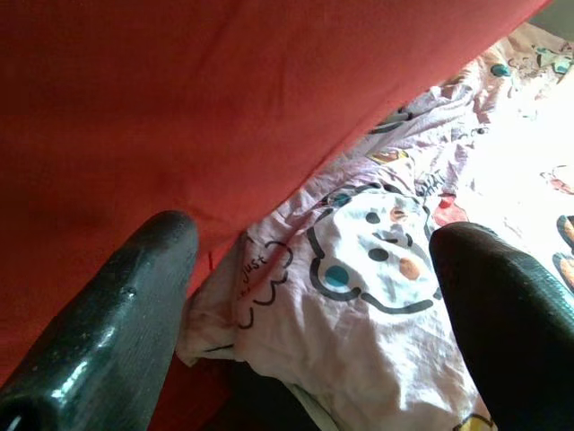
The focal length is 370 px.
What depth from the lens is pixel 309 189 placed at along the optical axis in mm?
527

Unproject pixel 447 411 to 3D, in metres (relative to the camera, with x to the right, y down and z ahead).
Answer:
(0.152, 0.188, 0.343)

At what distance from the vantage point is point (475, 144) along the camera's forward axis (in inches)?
23.39

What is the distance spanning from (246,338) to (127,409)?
382 mm

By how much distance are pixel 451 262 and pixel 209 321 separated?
43.0 cm

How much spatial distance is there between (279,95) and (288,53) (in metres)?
0.017

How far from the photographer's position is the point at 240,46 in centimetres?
10.7

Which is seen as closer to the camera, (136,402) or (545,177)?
(136,402)

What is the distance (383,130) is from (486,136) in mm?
178

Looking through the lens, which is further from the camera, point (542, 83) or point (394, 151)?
point (542, 83)

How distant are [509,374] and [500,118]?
764 millimetres

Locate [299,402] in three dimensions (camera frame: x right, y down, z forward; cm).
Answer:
(1.4, 25.6, 49.0)

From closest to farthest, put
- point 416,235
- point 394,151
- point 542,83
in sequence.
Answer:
1. point 416,235
2. point 394,151
3. point 542,83

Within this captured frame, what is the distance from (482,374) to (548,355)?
20 mm

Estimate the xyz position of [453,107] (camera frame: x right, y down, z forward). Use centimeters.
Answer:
(32.9, -21.5, 71.7)

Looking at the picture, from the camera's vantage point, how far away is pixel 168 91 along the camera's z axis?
0.347 feet

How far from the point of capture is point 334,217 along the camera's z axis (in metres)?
0.448

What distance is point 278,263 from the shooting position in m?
0.433

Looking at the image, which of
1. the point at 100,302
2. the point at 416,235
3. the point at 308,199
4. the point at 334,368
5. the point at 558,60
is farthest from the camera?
the point at 558,60

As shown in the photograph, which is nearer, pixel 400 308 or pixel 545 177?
pixel 400 308

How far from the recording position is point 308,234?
0.443 m

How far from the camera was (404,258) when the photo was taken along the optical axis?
42.9 centimetres

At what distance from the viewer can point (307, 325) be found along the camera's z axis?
0.394m
